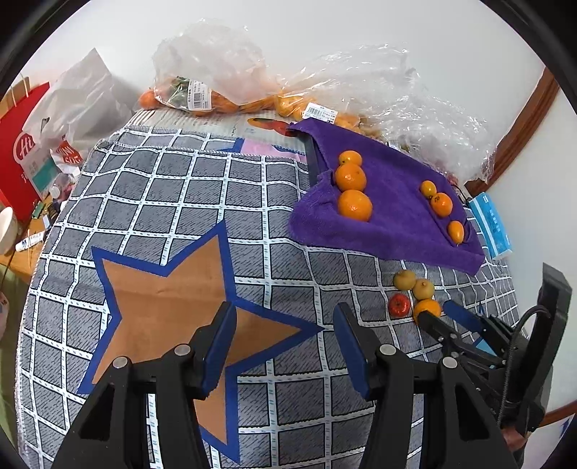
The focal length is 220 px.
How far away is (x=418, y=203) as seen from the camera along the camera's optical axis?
1.051ft

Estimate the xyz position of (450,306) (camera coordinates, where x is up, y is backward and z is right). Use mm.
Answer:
(-64, -194, 189)

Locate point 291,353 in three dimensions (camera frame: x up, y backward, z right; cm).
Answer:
(-7.6, -15.1, 0.5)

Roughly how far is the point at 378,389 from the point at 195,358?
0.067 metres

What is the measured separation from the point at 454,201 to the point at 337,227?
336mm

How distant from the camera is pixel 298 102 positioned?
0.331 meters

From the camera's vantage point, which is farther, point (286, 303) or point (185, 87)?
point (185, 87)

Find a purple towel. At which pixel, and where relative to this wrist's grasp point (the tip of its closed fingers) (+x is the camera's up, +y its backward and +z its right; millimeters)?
(393, 202), offset (105, -163, 161)

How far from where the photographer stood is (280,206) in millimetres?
218

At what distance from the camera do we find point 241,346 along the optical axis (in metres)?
0.146

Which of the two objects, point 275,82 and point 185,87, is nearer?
point 185,87

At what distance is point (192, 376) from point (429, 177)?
1.562ft

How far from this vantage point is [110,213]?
0.162 metres

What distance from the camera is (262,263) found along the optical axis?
0.602 ft

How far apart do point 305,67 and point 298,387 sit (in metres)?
0.456

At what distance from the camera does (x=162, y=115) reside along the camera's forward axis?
0.871 ft

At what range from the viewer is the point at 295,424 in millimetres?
122

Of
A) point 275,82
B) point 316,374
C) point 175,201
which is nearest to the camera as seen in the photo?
point 316,374
